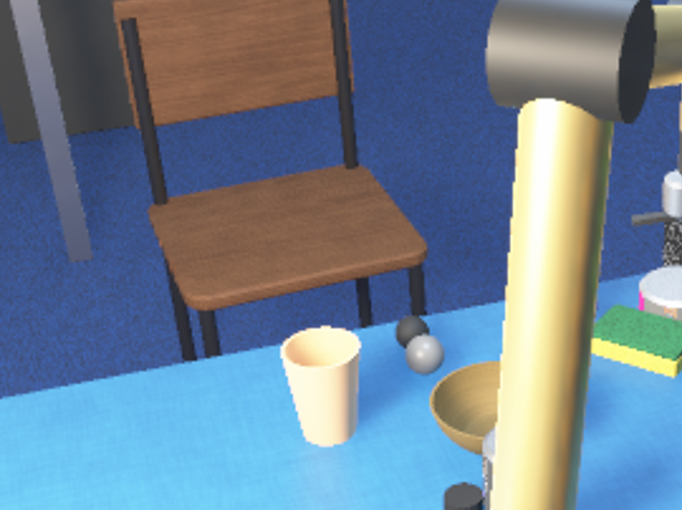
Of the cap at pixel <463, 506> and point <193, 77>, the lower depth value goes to the cap at pixel <463, 506>.
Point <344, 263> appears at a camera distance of 7.9 feet.
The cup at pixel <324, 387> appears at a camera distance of 4.0 feet.
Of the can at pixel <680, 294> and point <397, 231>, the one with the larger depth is point <397, 231>.
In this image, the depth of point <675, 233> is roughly 8.6 feet.
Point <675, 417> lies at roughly 4.1 feet from the camera.
